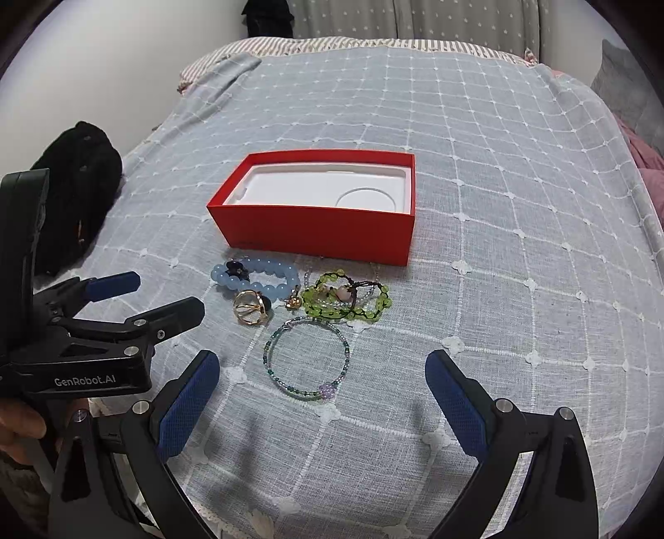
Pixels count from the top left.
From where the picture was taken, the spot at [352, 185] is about 8.7 inches away.
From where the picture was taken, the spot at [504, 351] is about 5.8 inches away.
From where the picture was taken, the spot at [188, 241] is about 10.5 inches away.
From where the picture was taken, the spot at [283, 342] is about 7.2 inches away.
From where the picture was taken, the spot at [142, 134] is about 43.5 inches away.
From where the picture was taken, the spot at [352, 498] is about 4.4 inches away.
